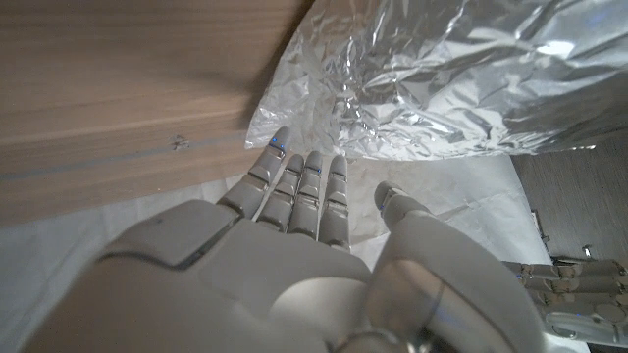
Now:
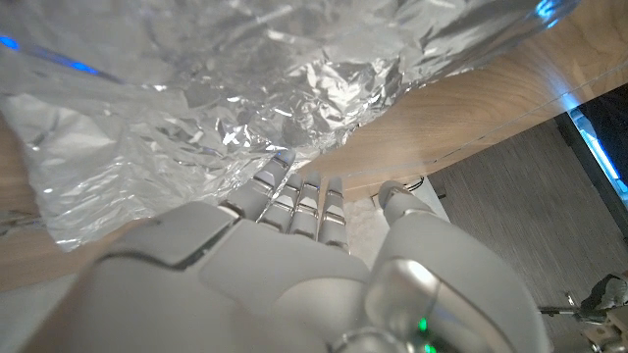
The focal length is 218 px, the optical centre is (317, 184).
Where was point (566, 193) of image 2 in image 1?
out of view
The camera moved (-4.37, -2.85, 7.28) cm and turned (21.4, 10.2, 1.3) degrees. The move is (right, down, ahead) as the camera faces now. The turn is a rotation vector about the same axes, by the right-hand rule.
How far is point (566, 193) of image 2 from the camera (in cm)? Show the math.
Match in image 1: out of view, so can't triangulate
Estimated depth ≈ 140.9 cm
